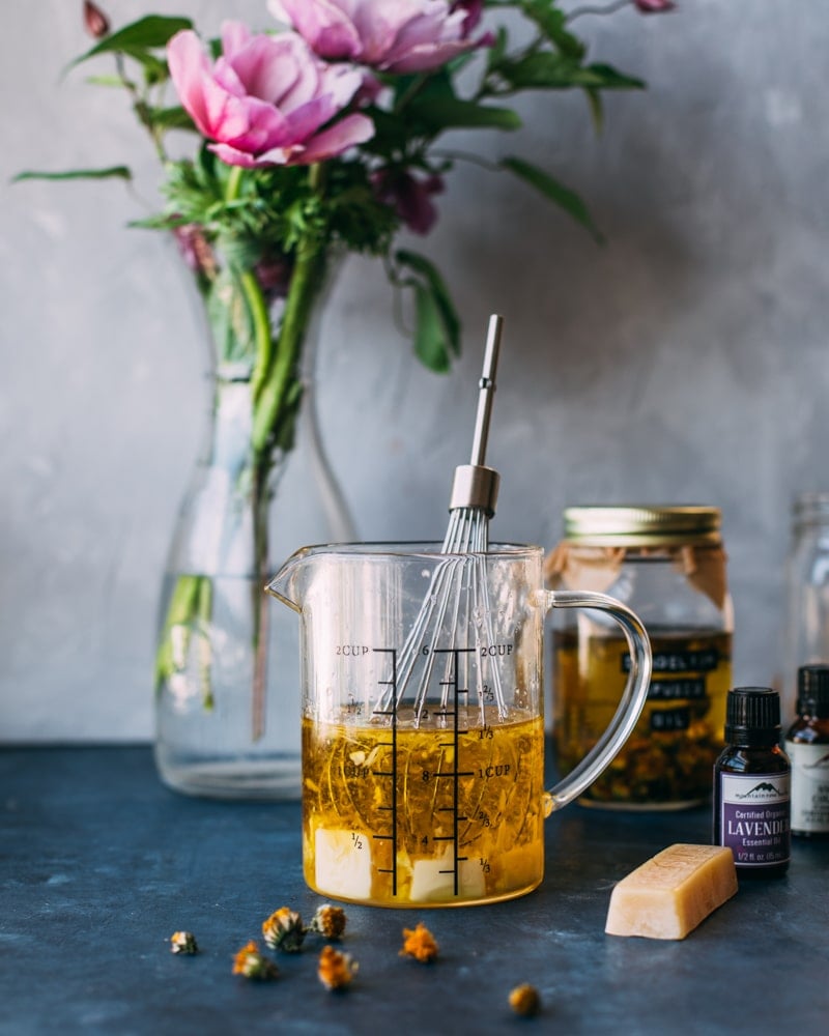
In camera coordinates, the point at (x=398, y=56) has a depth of 79.4 cm.
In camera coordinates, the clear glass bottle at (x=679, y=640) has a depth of 82.0 cm.
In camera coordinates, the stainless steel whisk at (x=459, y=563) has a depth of 69.6 cm.
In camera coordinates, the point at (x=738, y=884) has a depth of 72.6 cm.
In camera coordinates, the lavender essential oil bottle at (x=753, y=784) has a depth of 72.7 cm.
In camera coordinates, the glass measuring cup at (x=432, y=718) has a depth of 69.0 cm.
